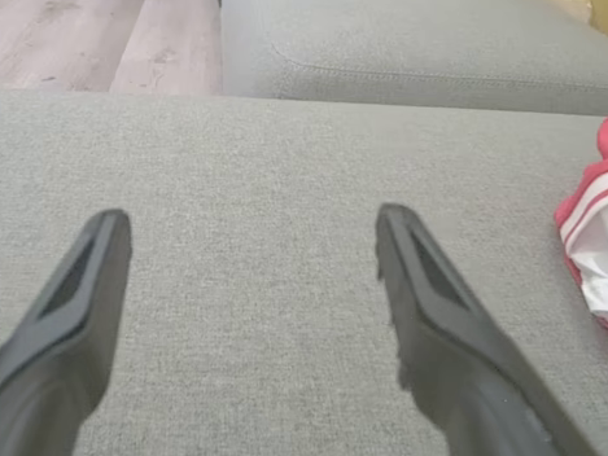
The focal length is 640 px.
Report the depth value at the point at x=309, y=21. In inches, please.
32.9 in.
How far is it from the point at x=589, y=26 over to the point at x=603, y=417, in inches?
35.0 in.
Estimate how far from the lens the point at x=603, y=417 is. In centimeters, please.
27.5 cm.
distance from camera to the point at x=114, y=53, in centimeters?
167.5 cm.
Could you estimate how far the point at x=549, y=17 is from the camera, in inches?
38.3 in.
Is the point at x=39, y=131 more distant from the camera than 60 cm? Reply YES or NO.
NO.
